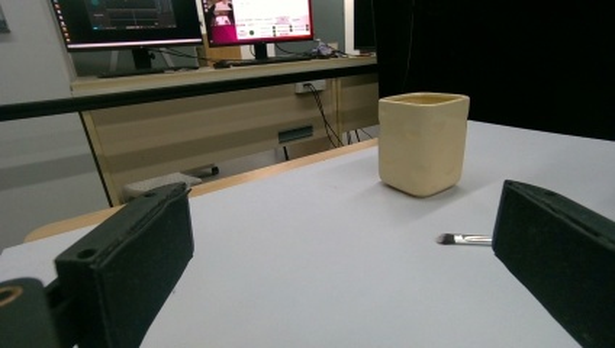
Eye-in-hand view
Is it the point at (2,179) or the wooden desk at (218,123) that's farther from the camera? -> The wooden desk at (218,123)
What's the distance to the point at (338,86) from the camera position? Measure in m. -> Approx. 1.74 m
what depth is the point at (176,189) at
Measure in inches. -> Approx. 3 in
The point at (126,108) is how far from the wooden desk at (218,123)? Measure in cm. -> Approx. 38 cm
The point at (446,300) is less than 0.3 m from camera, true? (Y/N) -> Y
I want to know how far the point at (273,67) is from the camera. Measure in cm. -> Approx. 146 cm
